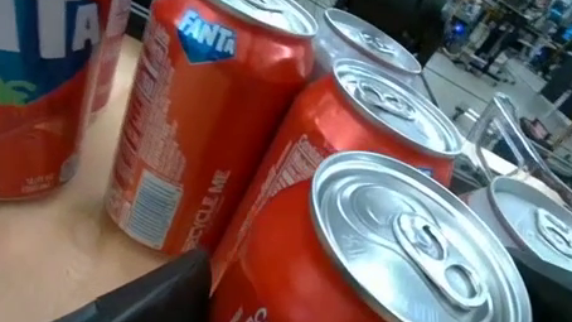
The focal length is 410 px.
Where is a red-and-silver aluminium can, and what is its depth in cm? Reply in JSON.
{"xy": [369, 317], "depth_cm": 7.0}
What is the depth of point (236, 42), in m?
0.136
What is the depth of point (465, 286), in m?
0.083
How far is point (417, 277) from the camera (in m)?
0.078
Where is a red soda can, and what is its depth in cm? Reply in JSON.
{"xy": [8, 34], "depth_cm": 13.2}
